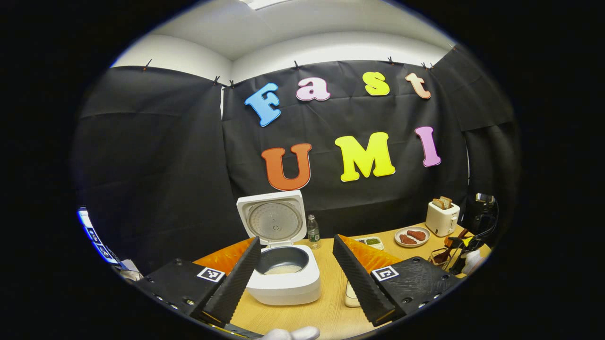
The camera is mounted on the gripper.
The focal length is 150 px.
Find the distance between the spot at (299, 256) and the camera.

The spot at (299, 256) lies at roughly 48.3 centimeters from the camera.

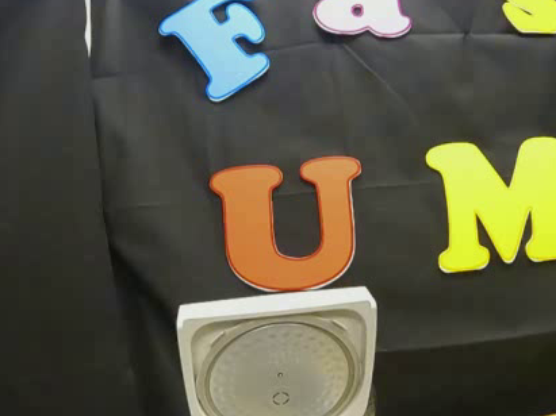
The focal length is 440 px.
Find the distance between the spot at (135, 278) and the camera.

The spot at (135, 278) lies at roughly 90.3 centimeters from the camera.

